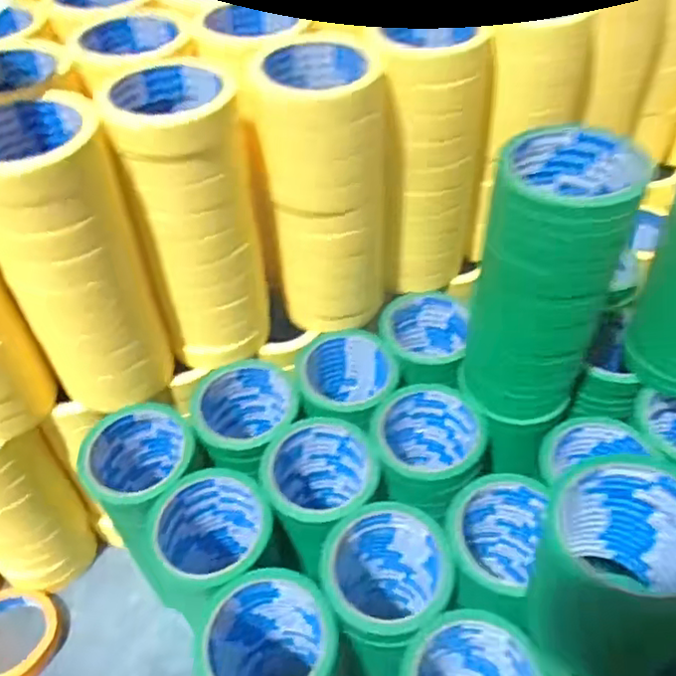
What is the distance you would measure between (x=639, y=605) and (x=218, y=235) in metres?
0.379

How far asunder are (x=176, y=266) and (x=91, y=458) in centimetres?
17.5

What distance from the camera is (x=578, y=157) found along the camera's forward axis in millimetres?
444

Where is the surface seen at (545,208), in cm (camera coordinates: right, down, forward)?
(13.3, -8.3, 41.5)

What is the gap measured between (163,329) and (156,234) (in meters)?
0.102

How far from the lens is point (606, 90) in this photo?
0.634 meters

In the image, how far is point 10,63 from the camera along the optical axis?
0.513m

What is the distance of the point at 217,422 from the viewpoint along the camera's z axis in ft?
2.050

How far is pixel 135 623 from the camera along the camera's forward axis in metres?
0.648

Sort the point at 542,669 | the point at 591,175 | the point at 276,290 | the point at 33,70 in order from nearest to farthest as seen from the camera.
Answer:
1. the point at 542,669
2. the point at 591,175
3. the point at 33,70
4. the point at 276,290

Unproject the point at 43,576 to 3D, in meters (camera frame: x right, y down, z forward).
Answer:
(-0.308, 0.249, 0.676)

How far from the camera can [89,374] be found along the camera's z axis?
0.541 meters

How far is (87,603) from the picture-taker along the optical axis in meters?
0.675

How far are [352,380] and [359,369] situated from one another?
14 mm

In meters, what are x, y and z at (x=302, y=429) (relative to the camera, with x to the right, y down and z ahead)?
(-0.030, 0.078, 0.546)

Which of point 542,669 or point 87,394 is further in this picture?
point 87,394

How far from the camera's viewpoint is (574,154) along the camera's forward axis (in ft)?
1.457

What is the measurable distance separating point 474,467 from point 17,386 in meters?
0.372

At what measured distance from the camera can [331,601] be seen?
44.2 centimetres

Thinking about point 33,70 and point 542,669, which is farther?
point 33,70

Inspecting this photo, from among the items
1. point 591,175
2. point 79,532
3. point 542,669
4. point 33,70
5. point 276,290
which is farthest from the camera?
point 79,532

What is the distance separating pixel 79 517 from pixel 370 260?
0.401 meters

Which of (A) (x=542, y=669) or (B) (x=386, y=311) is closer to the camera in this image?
(A) (x=542, y=669)
